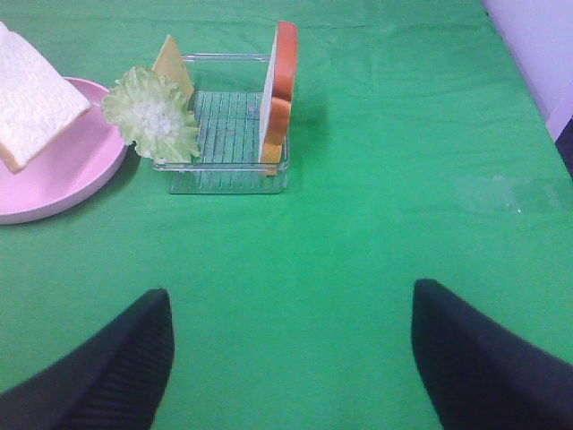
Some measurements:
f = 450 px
which one closer to camera, the spot at pixel (x=21, y=354) or the spot at pixel (x=115, y=116)? The spot at pixel (x=21, y=354) is closest.
Could you check which is nearer to the camera, the spot at pixel (x=200, y=153) or the spot at pixel (x=216, y=264)? The spot at pixel (x=216, y=264) is in front.
Estimate the true distance between the spot at pixel (x=404, y=390) and the spot at pixel (x=116, y=30). Give it in inches. No need to be exact. Roughly 24 inches.
